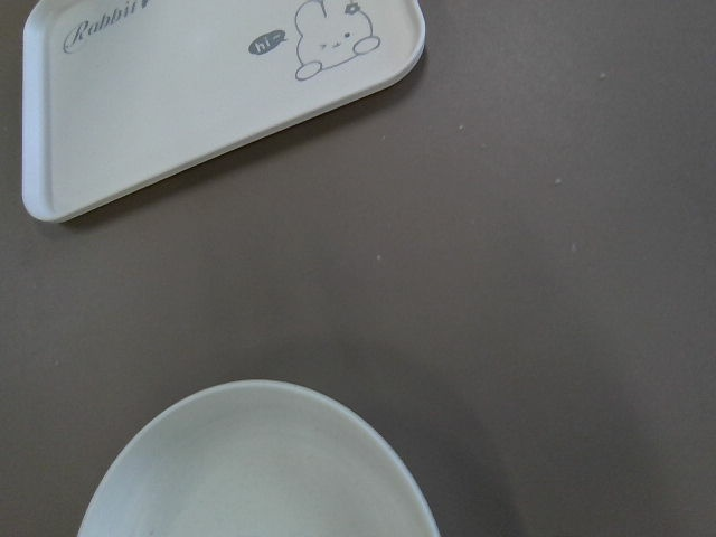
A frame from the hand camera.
Not the pixel distance, the real one: how far is point <427, 234> from point <41, 467> in cm?
About 27.3 cm, straight-line.

Say the depth of point <219, 18>. (in cm)
Looks like 38.0 cm.

Need depth of point <619, 427> from the camera. (in cm)
The depth is 23.3 cm.

Give me the range from the camera to point <41, 467>. (in cm)
About 31.5 cm from the camera.

How distant is point <295, 282> from point <674, 138> in cm?
Somewhere around 21.4 cm.

What's the as-the-crow-flies distance from point <219, 18> to point <464, 161> in cm?
Roughly 22.2 cm.

How far away does point <295, 282> sit from the point where this was shot in cm?
30.1 cm or so.

